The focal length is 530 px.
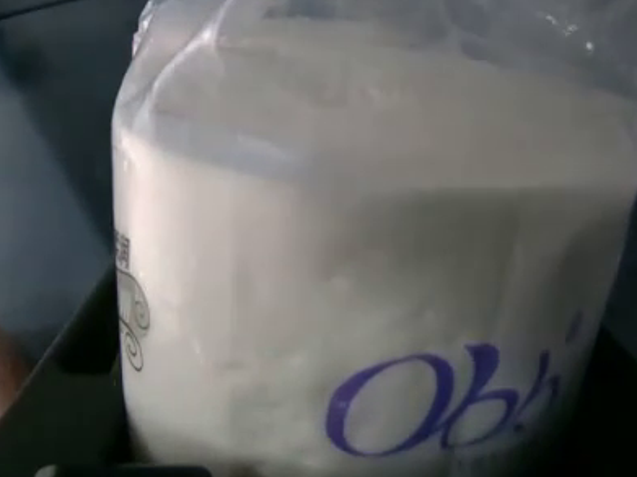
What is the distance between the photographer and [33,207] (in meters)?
0.38

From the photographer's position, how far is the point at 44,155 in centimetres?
42.1

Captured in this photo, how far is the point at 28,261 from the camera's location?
34.6 centimetres

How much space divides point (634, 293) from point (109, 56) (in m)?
0.50

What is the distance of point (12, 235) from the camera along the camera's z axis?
0.36m

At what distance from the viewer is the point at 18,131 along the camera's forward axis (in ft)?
1.44

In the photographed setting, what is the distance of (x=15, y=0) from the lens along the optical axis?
583 mm

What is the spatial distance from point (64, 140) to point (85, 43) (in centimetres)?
17.1

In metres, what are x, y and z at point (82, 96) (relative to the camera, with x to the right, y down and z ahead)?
(-0.220, -0.131, 0.481)

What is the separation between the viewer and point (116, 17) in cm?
59.5

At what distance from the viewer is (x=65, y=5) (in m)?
0.60

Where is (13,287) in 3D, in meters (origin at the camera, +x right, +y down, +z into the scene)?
(-0.197, 0.032, 0.330)

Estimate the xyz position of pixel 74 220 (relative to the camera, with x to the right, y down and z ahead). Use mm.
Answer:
(-177, -12, 374)

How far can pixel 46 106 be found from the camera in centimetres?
46.7
